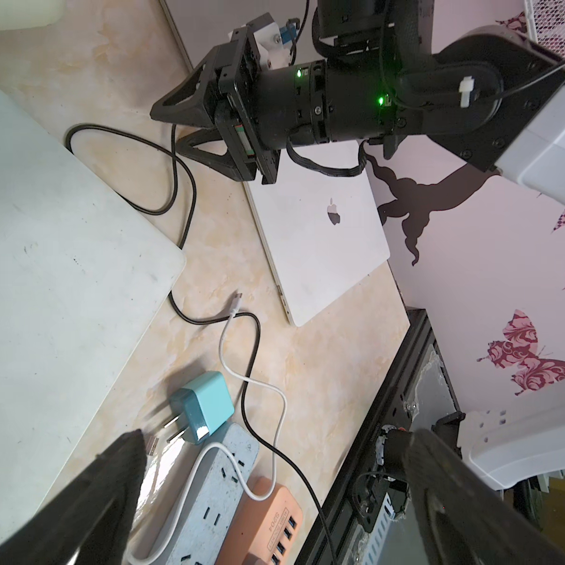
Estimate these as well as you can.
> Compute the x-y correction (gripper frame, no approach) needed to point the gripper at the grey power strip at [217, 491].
left 0.04m and down 0.18m
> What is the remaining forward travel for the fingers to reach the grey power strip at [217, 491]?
0.10m
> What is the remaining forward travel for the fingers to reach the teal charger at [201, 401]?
0.13m
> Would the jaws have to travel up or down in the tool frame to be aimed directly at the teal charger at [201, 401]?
down
